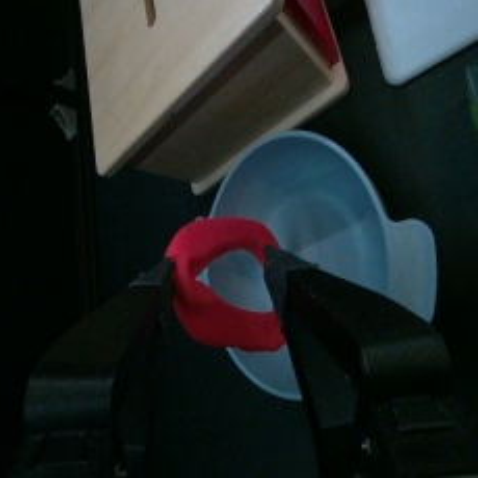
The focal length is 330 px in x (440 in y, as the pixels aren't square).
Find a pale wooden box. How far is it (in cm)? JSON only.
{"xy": [194, 55], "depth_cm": 18.0}
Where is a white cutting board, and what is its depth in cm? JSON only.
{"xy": [420, 3], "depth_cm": 20.2}
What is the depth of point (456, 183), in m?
0.19
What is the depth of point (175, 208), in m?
0.34
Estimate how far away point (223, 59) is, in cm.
17.0
